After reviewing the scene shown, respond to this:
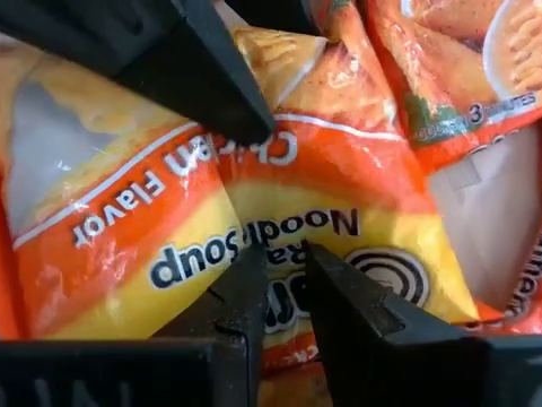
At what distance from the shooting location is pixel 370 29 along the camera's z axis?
13.0cm

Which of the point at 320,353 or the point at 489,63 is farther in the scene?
the point at 489,63

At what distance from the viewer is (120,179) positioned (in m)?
0.095

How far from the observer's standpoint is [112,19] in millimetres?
71

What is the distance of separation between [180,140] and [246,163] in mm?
19

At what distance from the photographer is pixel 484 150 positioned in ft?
0.481

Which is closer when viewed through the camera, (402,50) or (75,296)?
(75,296)

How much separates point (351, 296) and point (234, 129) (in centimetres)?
5.0

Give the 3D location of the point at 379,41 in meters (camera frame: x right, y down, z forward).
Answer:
(0.037, -0.056, 0.128)

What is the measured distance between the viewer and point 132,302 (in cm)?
9.1

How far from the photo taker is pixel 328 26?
111 mm

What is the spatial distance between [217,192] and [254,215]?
12 mm

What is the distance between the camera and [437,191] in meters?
0.140

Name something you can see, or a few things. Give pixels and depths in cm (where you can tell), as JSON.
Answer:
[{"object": "orange chicken-flavour packet", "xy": [148, 215], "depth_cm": 9.5}, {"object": "round logo", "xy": [385, 277]}]

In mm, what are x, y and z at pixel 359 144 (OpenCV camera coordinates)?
(24, -16, 100)

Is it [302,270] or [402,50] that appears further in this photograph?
[402,50]

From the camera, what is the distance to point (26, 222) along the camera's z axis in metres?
0.091

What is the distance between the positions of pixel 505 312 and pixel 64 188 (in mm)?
140
